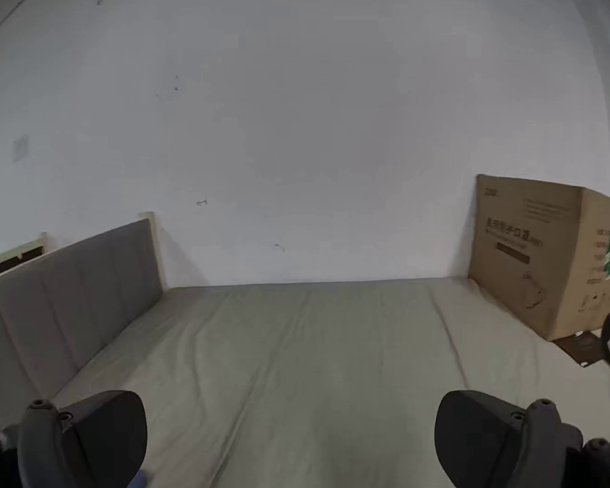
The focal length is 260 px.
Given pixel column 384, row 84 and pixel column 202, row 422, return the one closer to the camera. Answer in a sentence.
Of pixel column 384, row 84 and pixel column 202, row 422, nearest the camera position is pixel column 202, row 422.
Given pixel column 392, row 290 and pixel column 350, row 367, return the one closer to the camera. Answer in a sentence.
Of pixel column 392, row 290 and pixel column 350, row 367, nearest the camera position is pixel column 350, row 367.
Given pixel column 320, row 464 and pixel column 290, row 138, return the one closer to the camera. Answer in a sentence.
Of pixel column 320, row 464 and pixel column 290, row 138, nearest the camera position is pixel column 320, row 464.
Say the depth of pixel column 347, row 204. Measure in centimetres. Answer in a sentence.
In this image, the depth of pixel column 347, row 204 is roughly 107.0 cm.
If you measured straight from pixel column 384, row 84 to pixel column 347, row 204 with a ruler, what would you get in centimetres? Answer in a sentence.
Measured in 3D, the distance from pixel column 384, row 84 to pixel column 347, row 204 is 54.3 cm.
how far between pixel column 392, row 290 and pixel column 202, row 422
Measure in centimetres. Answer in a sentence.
The distance of pixel column 392, row 290 from pixel column 202, row 422 is about 83.8 cm.
